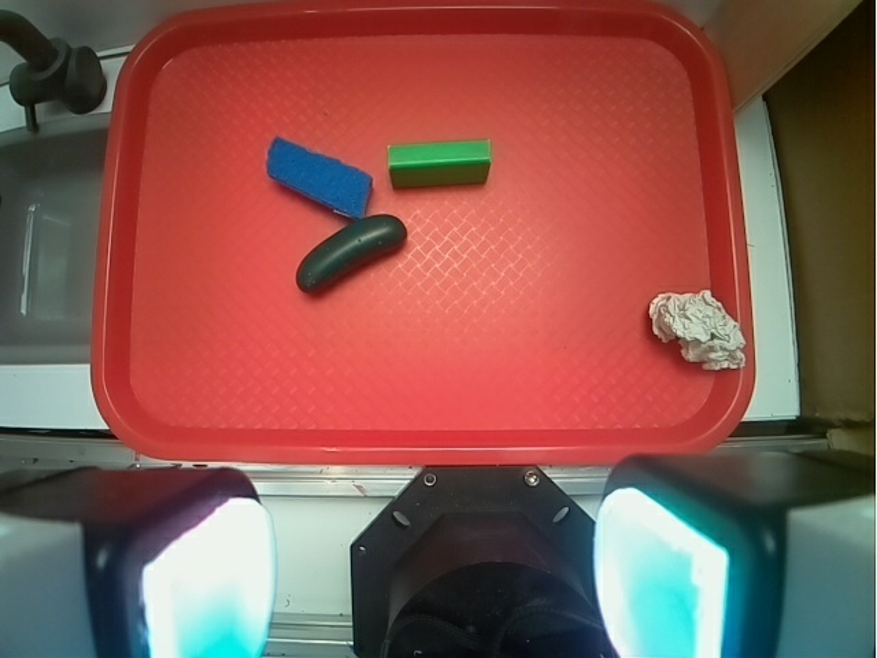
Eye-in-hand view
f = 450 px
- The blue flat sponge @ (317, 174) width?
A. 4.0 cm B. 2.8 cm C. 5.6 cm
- B
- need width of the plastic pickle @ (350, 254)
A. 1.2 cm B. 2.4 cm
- B
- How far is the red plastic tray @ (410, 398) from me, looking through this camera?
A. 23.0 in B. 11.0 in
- B
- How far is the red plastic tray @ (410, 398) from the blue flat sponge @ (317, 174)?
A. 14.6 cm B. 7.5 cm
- A
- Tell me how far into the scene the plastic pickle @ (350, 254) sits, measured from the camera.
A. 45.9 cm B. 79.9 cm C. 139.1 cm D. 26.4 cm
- D
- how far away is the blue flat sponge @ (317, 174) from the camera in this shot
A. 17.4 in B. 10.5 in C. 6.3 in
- B
